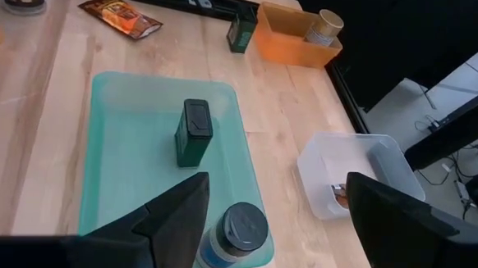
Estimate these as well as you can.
Prompt: To increase the distance from the dark-lidded jar at [236, 232], which vertical direction in the image should the gripper take?
Response: up

Prompt: camera frame: the location of the dark-lidded jar at [236, 232] relative to the dark block at [192, 134], as left/right, up/down, forward/back distances? Answer in inches.
Response: 2.2 inches right, 3.4 inches down, 3.0 inches back

